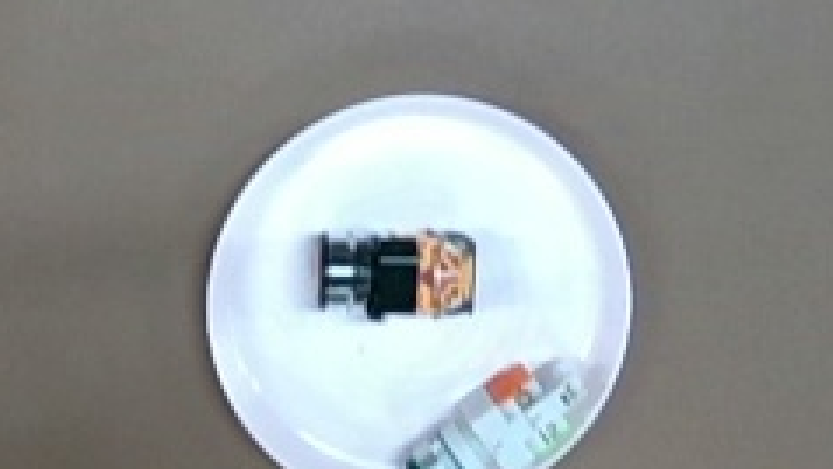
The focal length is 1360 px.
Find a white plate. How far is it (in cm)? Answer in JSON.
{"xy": [330, 390], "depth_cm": 61.1}
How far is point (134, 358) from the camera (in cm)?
61.5
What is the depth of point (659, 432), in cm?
61.6
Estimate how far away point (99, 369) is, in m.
0.62
